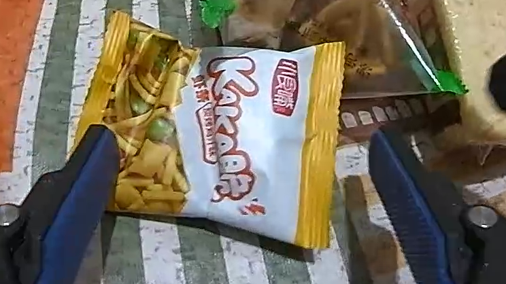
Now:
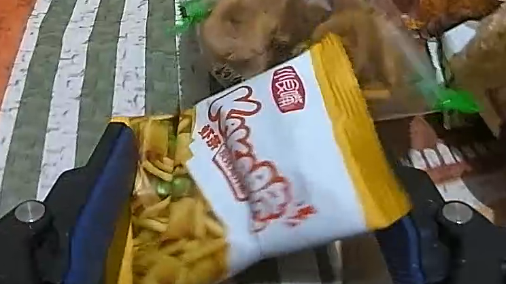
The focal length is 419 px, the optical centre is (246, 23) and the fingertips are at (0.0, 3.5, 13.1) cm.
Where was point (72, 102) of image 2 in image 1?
[94, 61]
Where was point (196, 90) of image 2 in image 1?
[204, 47]
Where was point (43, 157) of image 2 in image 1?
[70, 110]
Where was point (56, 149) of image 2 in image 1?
[82, 103]
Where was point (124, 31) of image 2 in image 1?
out of view
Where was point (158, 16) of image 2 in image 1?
out of view
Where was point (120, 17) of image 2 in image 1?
out of view
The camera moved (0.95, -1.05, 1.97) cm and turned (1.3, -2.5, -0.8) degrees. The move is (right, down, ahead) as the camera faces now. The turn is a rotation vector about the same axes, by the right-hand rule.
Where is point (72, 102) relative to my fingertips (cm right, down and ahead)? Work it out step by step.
In image 1: (94, 61)
Lens distortion: too large to triangulate
Depth ≈ 13.9 cm
Right of the camera ≈ -6.2 cm
Down from the camera ≈ 2.8 cm
From the fingertips = (right, down, depth) - fingertips = (-6.2, 2.8, 13.9) - (0.0, 3.5, 13.1) = (-6.2, -0.7, 0.8) cm
Would closing now pinch that exact spot? no
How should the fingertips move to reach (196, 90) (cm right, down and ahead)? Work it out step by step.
In image 1: (204, 47)
Lens distortion: small
Corrected for the turn = (204, 47) rotated by (-1.3, 2.5, 0.8) degrees = (222, 56)
Shift in y = 56 - 90 = -34 px
Pixels from centre = 56 - 23 = 33 px
Depth = (focal length × move down - pixels from centre × move ahead) / shift = (419 × (-1.05) - 33 × 1.97) / (-34) = (-439.95 - 65.01) / (-34) = -504.96 / (-34) = 14.9 cm
Right of the camera = (x - centre x) × depth / focal length = (196 - 246) × 14.9 / 419 = -1.8 cm
Down from the camera = (y - centre y) × depth / focal length = (90 - 23) × 14.9 / 419 = 2.4 cm
From the fingertips = (right, down, depth) - fingertips = (-1.8, 2.4, 14.9) - (0.0, 3.5, 13.1) = (-1.8, -1.1, 1.8) cm
Would closing now pinch that exact spot? no
